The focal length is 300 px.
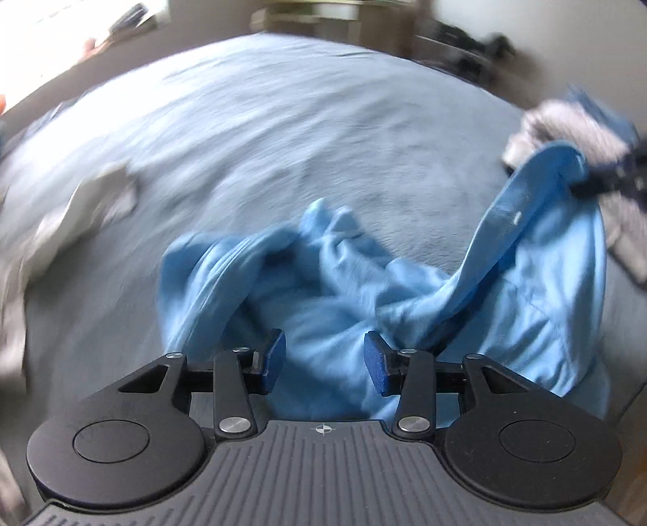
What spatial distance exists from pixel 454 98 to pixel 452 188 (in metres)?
0.365

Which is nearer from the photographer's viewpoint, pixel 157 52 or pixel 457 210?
pixel 457 210

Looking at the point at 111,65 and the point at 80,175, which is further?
the point at 111,65

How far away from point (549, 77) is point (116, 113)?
1765mm

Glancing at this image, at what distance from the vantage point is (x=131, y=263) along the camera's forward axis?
265 millimetres

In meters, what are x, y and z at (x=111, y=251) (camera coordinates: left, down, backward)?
(0.236, -0.020, -0.275)

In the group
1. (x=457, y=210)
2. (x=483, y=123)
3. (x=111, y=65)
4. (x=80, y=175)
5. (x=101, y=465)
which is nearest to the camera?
(x=101, y=465)

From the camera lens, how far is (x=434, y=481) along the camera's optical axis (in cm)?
4.4

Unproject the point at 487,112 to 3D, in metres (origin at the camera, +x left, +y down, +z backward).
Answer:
(-0.340, -0.329, -0.513)

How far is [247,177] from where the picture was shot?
1.119ft

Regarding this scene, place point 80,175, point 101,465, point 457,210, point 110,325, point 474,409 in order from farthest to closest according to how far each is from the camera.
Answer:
1. point 80,175
2. point 457,210
3. point 110,325
4. point 474,409
5. point 101,465

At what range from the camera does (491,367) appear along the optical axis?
0.083m

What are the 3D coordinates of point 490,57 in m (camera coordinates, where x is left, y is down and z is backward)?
(-0.797, -1.026, -1.047)

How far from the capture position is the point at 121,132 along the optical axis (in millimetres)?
451

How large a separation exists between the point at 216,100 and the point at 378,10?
133.5 centimetres

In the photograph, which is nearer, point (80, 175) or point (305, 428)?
point (305, 428)

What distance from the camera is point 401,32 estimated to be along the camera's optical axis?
130.8cm

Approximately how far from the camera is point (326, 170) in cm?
34.7

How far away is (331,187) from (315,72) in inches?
18.02

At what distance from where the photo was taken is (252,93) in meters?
0.514

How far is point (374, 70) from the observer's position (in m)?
0.635

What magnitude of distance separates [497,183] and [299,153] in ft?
0.869

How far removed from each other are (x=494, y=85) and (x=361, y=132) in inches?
55.04
